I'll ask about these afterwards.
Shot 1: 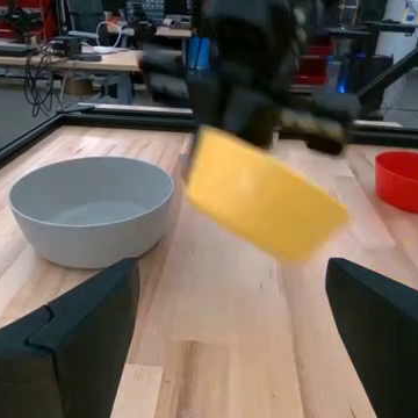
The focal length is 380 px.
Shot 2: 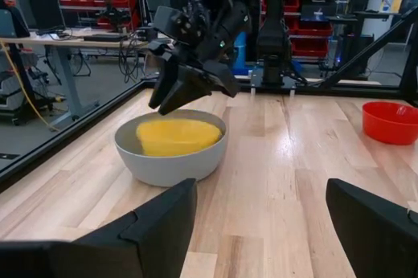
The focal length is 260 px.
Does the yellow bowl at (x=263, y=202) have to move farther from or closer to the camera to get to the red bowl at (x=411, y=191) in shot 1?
Farther.

